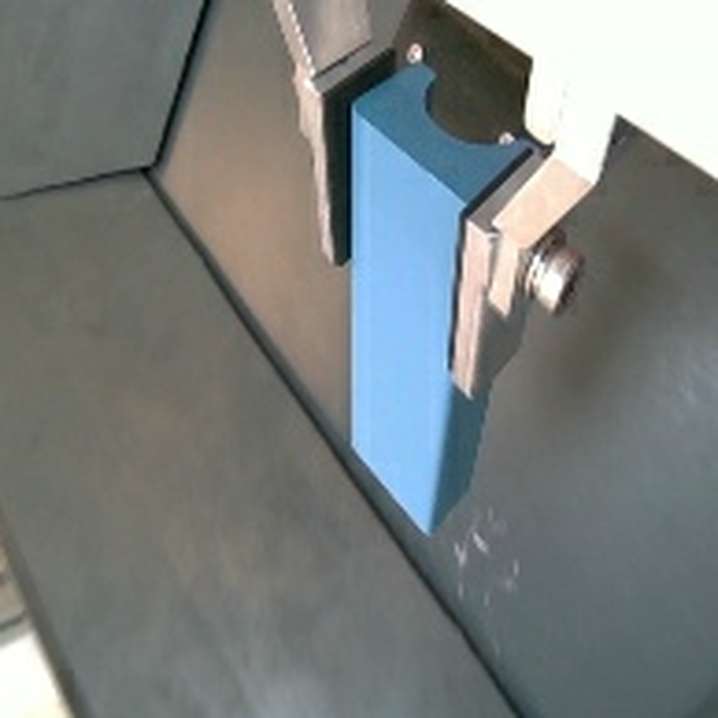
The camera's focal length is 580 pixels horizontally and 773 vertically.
> In the actual world, the spot at x=231, y=397 is how far from the spot at x=294, y=660, in mm?
152
> Is the spot at x=294, y=660 or is the spot at x=708, y=679 the farther one from the camera?
spot at x=294, y=660
> depth of the spot at x=231, y=397
Give it in mm.
434
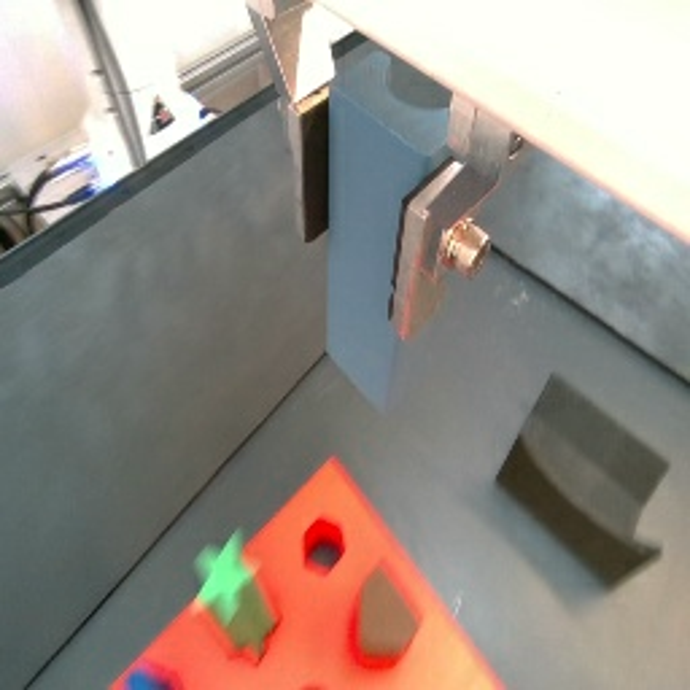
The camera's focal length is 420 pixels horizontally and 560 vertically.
> In the actual world, the spot at x=273, y=28 is how far from the spot at x=634, y=362, in mm?
539
> Is the spot at x=71, y=508 or is the spot at x=634, y=362 the farther one from the camera?
spot at x=634, y=362
> depth of the spot at x=39, y=427
Give it in mm.
344
